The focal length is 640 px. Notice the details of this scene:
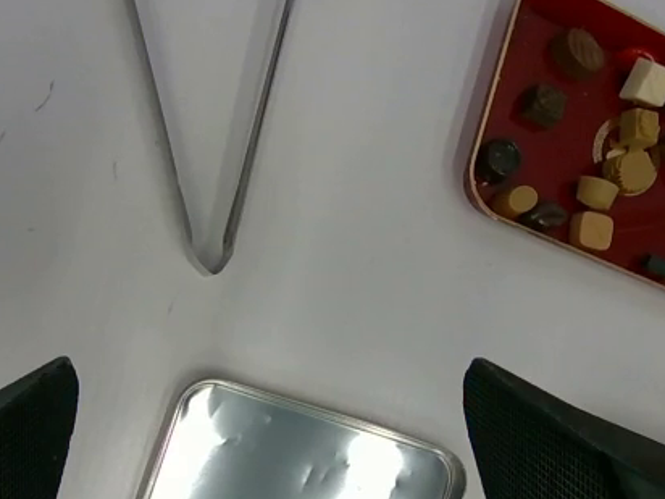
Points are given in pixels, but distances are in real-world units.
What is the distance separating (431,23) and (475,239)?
142 millimetres

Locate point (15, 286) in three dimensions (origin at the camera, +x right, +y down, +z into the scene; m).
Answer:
(-0.169, 0.019, 0.324)

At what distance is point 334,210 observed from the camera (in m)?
0.388

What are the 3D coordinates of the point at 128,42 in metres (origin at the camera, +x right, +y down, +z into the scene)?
(-0.116, -0.117, 0.361)

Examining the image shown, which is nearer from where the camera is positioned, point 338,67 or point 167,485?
point 167,485

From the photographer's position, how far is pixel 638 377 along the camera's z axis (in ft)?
1.457

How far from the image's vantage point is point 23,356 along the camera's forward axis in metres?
0.321

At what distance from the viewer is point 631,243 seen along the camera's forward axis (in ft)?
1.487

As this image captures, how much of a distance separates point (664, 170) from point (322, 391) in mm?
294

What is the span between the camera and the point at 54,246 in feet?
1.094

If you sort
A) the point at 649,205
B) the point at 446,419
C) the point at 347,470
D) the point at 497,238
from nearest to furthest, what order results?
the point at 347,470, the point at 446,419, the point at 497,238, the point at 649,205

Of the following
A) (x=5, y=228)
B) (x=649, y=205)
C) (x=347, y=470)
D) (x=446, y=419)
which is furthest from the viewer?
(x=649, y=205)

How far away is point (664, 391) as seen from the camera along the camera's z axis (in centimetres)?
44.9

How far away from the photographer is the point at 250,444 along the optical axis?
1.161 ft

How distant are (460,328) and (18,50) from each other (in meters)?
0.304

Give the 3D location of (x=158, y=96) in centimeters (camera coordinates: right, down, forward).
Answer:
(-9.9, -8.7, 36.2)

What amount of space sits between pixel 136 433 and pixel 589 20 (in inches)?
15.72

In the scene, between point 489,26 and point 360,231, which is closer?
point 360,231

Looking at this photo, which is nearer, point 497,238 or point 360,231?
point 360,231

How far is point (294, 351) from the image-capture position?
369 millimetres

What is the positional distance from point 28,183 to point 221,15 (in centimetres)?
14.9

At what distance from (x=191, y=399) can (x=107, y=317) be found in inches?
2.57

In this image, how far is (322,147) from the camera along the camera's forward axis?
39.1cm
